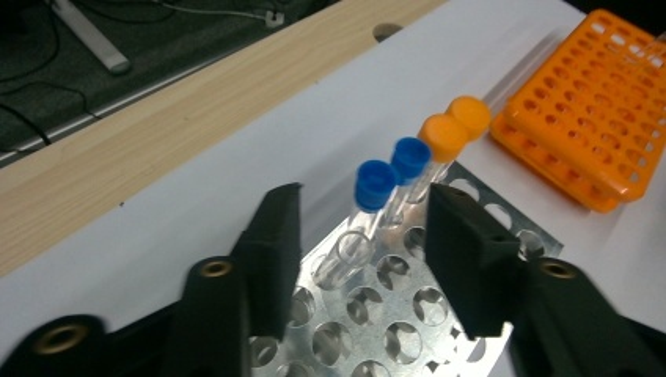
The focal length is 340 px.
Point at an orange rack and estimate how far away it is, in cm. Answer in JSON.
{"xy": [578, 123], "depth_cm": 29.8}
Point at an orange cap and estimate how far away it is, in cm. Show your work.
Position in the image: (442, 134)
Edge pixels: (423, 126), (460, 150)
Size in the image = √((460 - 423)² + (150 - 126)²) = 44 px
Physical size ≈ 2.0 cm
Distance from the camera = focal length · physical size / size in the image = 340 · 2.0 / 44 = 15.5 cm
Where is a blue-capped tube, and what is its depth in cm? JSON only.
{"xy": [346, 261], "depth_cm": 17.3}
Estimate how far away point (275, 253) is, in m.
0.072
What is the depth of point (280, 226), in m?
0.079
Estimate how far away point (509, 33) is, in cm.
42.2
